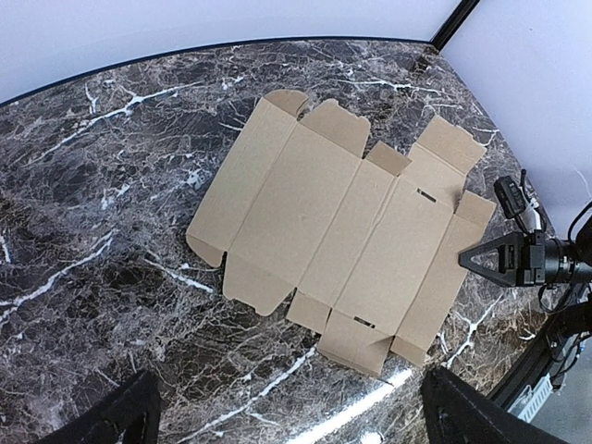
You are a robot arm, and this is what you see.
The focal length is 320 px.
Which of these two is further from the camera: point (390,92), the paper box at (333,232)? Point (390,92), I'd say.
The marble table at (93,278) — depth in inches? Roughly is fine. I'd estimate 12 inches.
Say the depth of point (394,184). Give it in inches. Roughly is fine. It's 14 inches away.
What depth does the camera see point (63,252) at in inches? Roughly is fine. Approximately 12 inches.
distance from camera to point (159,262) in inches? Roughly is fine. That's 13 inches.
